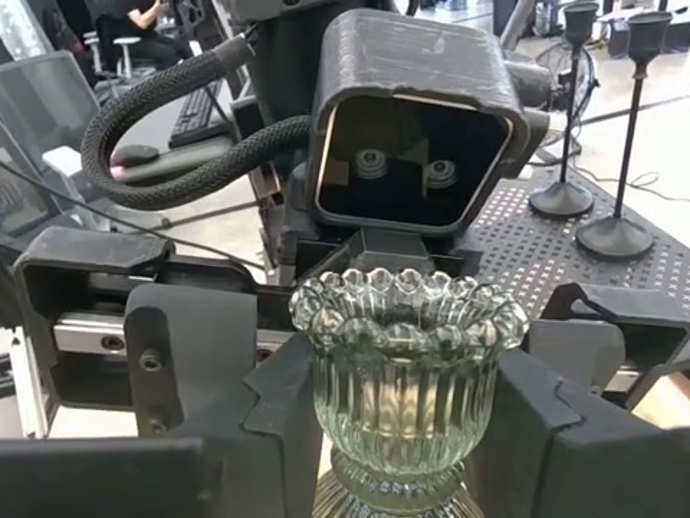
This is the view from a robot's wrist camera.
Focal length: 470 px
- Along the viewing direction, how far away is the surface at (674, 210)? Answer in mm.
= 2047
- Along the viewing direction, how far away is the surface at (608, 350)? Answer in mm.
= 124
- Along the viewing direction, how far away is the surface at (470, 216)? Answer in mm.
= 143
